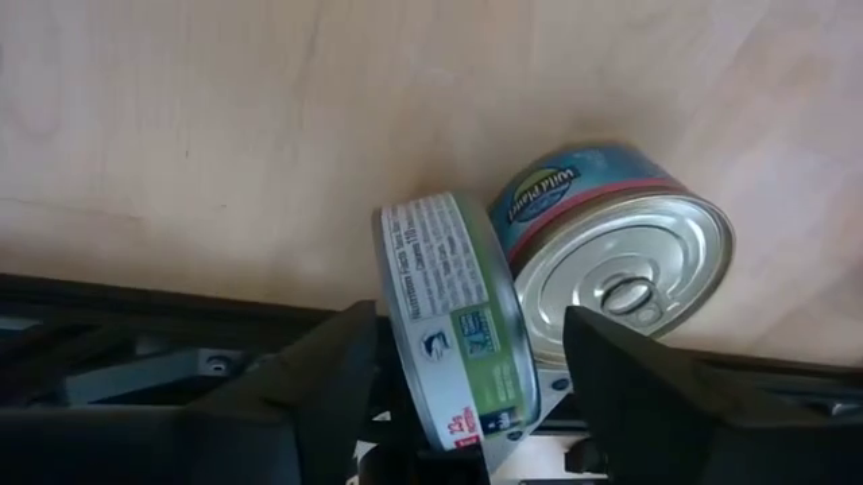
- gripper has to go right for the blue-labelled tin seen at (620, 249)?
- Yes
- how much further does the gripper need to advance to be level with the blue-labelled tin seen at (620, 249)
Roughly is fine.
- To be level with the blue-labelled tin seen at (620, 249), the gripper must still advance 42 millimetres.
